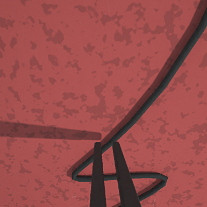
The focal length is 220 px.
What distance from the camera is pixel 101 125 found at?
0.137 m

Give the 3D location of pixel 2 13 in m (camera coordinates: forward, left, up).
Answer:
(0.106, 0.050, 0.044)

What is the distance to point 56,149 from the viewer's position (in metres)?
0.145

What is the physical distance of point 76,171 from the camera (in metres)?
0.149

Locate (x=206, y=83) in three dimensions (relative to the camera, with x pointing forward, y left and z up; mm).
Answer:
(126, -57, 11)

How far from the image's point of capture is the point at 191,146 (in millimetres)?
145

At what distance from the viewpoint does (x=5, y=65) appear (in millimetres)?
117

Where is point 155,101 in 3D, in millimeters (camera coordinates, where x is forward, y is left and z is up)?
(130, -30, 1)

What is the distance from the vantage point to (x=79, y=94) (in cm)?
12.7

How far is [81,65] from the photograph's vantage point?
0.119 m

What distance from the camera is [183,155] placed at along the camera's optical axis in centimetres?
14.9

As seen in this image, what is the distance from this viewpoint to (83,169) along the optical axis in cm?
14.9
